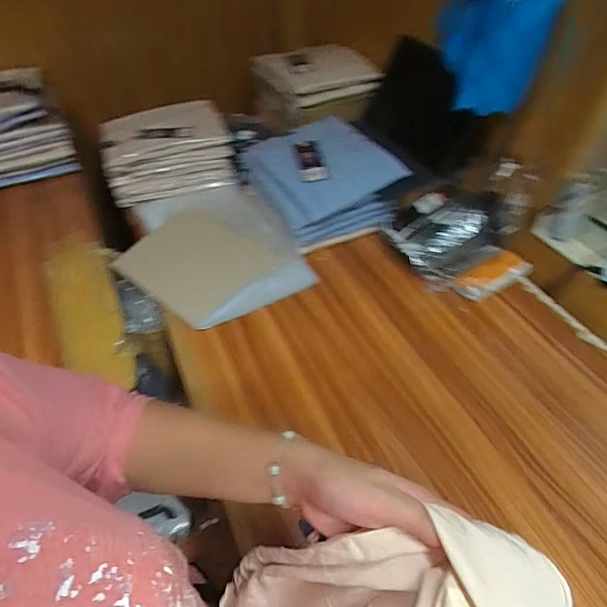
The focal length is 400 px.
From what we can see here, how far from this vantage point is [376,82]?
2.986 ft

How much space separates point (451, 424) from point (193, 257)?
54.0cm

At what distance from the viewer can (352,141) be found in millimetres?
794

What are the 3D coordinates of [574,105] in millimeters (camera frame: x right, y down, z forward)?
(388, -282, 575)

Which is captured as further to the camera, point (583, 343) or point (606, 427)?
point (583, 343)

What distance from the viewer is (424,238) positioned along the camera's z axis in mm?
690

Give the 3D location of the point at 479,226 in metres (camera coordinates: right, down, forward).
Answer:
(0.288, -0.126, 0.660)

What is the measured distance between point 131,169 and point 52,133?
246mm

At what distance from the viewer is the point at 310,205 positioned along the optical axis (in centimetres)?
72.5

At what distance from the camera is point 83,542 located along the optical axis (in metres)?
0.20

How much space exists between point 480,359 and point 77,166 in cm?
97.1

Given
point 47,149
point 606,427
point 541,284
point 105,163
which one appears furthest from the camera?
point 47,149

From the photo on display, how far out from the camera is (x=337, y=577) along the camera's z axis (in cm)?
26.8

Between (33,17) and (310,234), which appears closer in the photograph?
(310,234)

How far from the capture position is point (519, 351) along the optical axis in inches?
24.83

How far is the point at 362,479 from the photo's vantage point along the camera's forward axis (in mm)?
255

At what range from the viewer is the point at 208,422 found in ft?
1.10

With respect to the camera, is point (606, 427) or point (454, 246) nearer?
point (606, 427)

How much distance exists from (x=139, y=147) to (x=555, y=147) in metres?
0.77

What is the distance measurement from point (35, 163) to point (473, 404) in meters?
1.05

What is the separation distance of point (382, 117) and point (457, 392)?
0.57 m

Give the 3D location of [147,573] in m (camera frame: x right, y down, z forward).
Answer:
(-0.085, 0.147, 0.220)

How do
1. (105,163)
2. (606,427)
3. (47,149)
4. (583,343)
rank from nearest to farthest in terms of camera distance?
(606,427) < (583,343) < (105,163) < (47,149)
